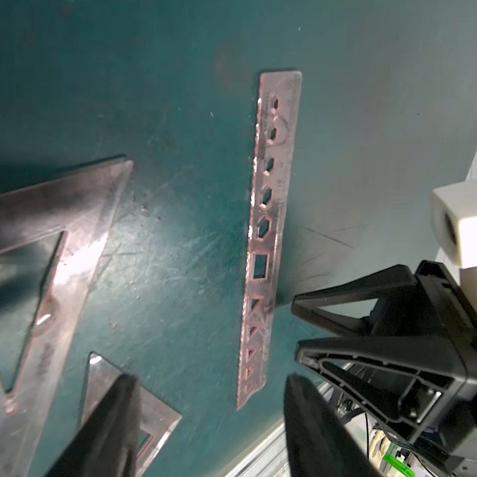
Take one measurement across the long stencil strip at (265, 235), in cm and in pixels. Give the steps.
True size: about 20.5 cm
Edge pixels: (251, 397), (281, 71)
Size in pixels = sqrt((281 - 251)^2 + (397 - 71)^2) = 327 px
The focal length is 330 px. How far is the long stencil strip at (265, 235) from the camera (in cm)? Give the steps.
Distance from the camera = focal length * true size / size in pixels = 330 * 20.5 / 327 = 20.7 cm
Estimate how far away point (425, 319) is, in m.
0.195
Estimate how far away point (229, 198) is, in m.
0.154
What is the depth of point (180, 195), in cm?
13.3
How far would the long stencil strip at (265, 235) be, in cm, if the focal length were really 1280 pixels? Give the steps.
Distance from the camera = focal length * true size / size in pixels = 1280 * 20.5 / 327 = 80.2 cm
